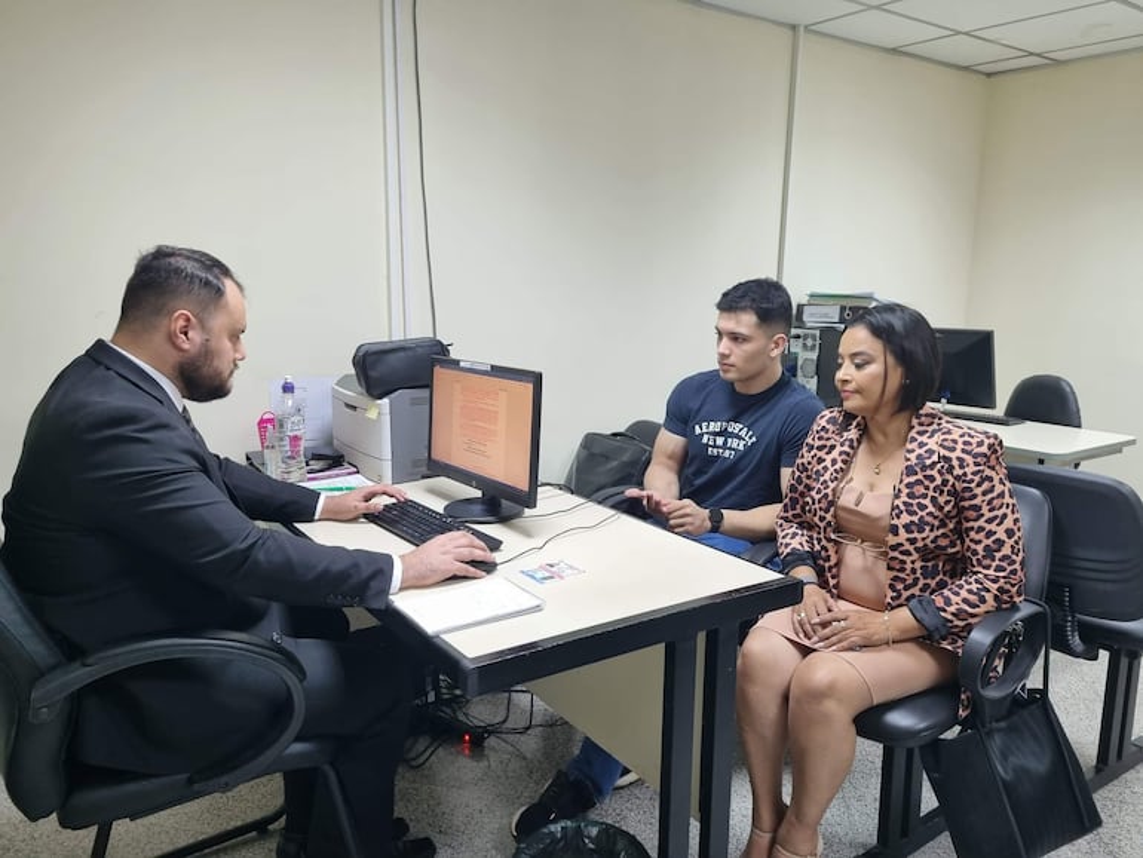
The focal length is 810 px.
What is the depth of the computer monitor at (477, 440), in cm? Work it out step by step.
Edges: (484, 363), (484, 523)
Real span ≈ 38.7 cm
Span in the image = 523 - 363 = 160 px
Distance from the camera = focal length · real span / span in the image = 810 · 38.7 / 160 = 195.9 cm
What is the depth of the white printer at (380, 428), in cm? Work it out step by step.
Edges: (401, 389), (401, 483)
Real span ≈ 26.9 cm
Span in the image = 483 - 389 = 94 px
Distance from the camera = focal length · real span / span in the image = 810 · 26.9 / 94 = 231.8 cm
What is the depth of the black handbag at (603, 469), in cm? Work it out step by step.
Edges: (572, 461), (649, 460)
Real span ≈ 29.0 cm
Span in the image = √((649 - 572)² + (461 - 460)²) = 77 px
Distance from the camera = focal length · real span / span in the image = 810 · 29.0 / 77 = 305.1 cm
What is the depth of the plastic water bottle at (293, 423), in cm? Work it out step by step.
Edges: (289, 378), (293, 483)
Real span ≈ 31.2 cm
Span in the image = √((293 - 289)² + (483 - 378)²) = 105 px
Distance from the camera = focal length · real span / span in the image = 810 · 31.2 / 105 = 240.7 cm
